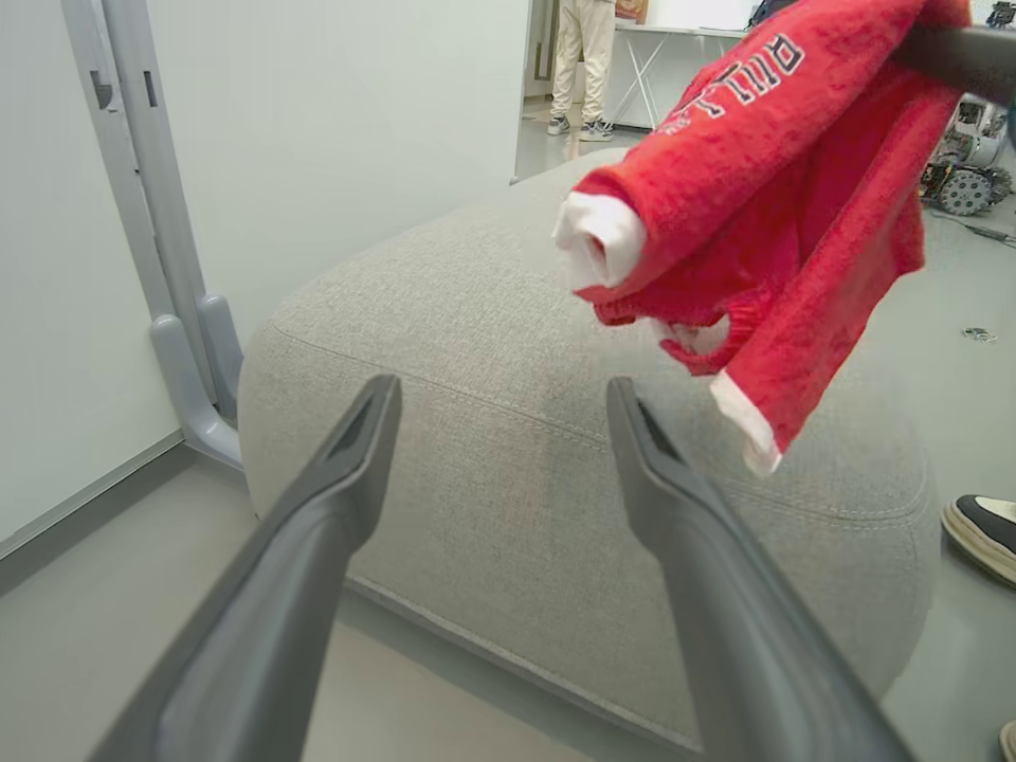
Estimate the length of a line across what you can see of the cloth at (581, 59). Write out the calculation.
Actual size ≈ 33.5 cm
Edge pixels: (556, 58), (608, 62)
Size in the image = √((608 - 556)² + (62 - 58)²) = 52 px
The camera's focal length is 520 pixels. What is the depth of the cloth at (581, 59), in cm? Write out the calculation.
Depth = focal length × actual size / size in the image = 520 × 33.5 / 52 = 335.0 cm
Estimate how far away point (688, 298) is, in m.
0.239
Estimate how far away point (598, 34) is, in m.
3.133
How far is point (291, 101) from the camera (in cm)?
69.1
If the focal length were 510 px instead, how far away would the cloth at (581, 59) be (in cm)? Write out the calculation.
Depth = focal length × actual size / size in the image = 510 × 33.5 / 52 = 328.6 cm
